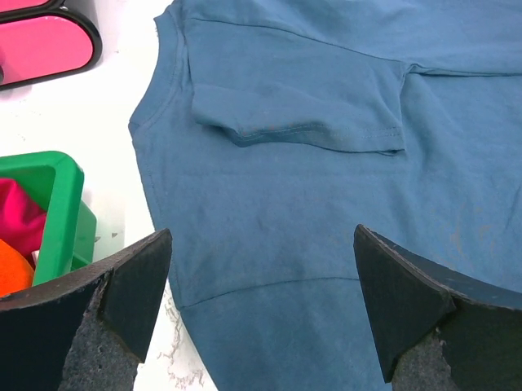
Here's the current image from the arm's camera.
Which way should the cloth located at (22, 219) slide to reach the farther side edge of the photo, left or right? right
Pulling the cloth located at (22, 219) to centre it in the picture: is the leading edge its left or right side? right
